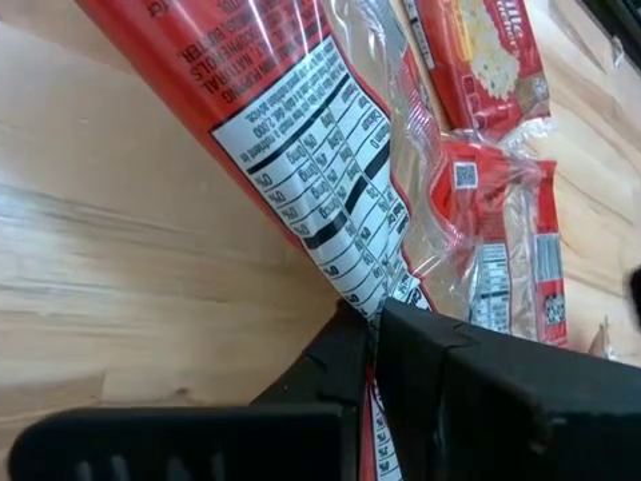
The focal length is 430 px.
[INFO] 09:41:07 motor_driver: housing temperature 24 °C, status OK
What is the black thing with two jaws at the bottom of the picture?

Gripper

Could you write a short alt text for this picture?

Red packets with printed nutrition labels lie on a pale wooden surface.

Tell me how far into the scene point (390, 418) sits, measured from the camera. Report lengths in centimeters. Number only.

8.5

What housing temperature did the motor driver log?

24 °C

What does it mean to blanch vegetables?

Boil briefly, then chill in ice water

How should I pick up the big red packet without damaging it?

Grip it gently and avoid pulling on the thin plastic so it doesn't tear.

